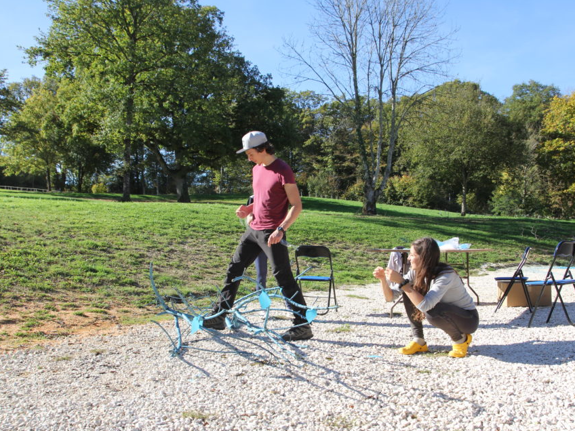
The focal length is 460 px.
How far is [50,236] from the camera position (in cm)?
1000

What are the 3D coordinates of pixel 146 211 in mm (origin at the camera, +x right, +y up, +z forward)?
(-4552, 119, 14796)

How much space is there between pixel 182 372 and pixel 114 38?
25.3 meters

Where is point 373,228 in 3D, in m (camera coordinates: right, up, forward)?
(3.18, -0.46, 16.70)

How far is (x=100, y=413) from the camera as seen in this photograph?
3214mm

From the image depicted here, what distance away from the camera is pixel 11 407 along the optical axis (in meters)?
3.32

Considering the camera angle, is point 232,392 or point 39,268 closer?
point 232,392

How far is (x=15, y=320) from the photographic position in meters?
5.86

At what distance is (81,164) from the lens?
42318mm

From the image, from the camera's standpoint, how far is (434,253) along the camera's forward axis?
169 inches

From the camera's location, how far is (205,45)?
26.9 m

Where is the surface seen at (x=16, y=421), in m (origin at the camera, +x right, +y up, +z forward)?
(-1.81, -1.38, 3.08)

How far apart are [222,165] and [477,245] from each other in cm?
2119

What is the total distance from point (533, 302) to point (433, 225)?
12.2 metres

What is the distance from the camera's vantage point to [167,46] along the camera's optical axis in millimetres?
25905

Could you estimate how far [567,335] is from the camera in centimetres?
502

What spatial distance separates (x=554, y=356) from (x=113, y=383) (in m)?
4.02

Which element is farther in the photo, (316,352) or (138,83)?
(138,83)

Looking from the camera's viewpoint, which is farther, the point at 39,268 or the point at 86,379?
the point at 39,268

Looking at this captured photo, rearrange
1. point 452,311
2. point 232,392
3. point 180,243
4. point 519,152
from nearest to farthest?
point 232,392, point 452,311, point 180,243, point 519,152

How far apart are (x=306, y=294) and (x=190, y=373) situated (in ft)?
15.9

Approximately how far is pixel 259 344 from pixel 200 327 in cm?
64

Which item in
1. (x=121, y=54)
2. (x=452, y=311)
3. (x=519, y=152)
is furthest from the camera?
(x=519, y=152)
